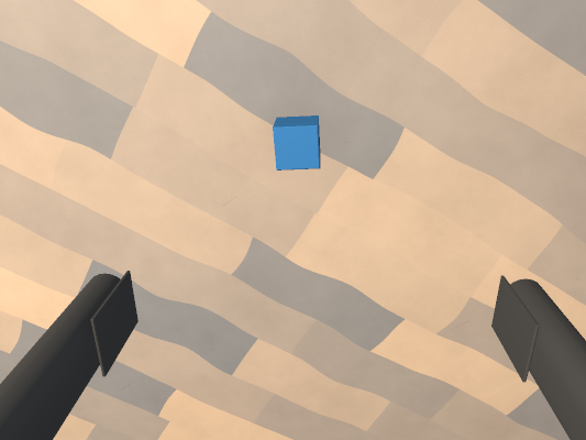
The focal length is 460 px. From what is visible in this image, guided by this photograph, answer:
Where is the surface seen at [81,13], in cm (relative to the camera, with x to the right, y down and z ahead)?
(-13.7, -13.4, 30.3)

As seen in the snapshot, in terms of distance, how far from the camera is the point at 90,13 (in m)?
0.303

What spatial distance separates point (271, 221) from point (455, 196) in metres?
0.142

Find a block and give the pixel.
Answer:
[297, 142]

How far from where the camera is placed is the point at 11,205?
0.367 m

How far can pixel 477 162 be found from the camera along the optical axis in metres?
0.328

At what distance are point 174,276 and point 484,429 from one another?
327 millimetres

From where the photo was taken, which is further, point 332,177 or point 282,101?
point 332,177

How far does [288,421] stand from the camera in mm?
451

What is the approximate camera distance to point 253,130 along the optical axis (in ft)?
1.079

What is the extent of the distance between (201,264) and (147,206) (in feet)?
0.207

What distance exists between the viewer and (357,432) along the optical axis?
453 millimetres

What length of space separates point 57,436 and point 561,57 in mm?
554

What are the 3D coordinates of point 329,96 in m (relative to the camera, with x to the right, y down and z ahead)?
(0.025, -0.085, 0.315)

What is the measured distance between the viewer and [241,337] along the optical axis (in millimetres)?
410

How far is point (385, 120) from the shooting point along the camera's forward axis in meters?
0.320
